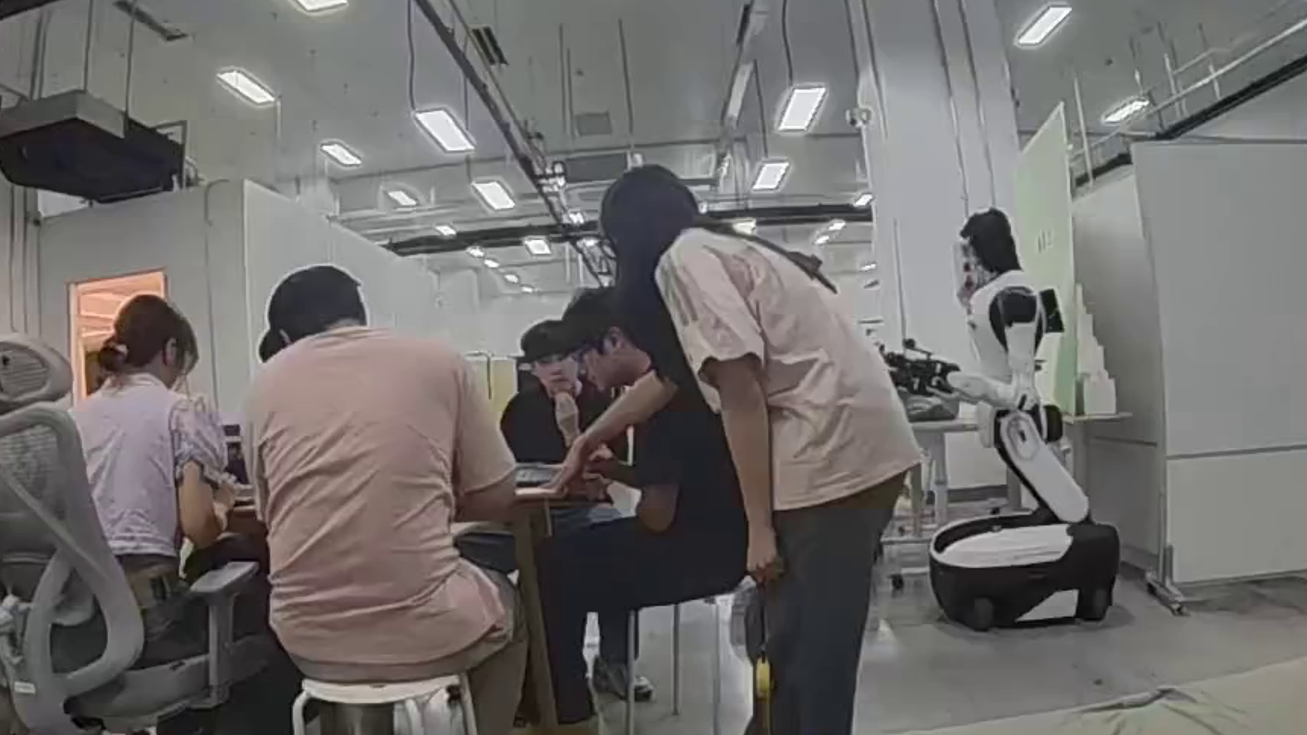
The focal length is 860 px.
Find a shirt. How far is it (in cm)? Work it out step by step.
Location: (374, 432)
Endpoints: (361, 329), (411, 667)
Size in pixels = √((411 − 361)² + (667 − 329)²) = 342 px
Physical size ≈ 62.2 cm
Distance = focal length × physical size / size in pixels = 860 × 62.2 / 342 = 156.4 cm
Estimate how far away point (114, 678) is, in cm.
155.9
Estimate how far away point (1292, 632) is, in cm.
221.1
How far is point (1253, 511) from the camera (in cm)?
260.0
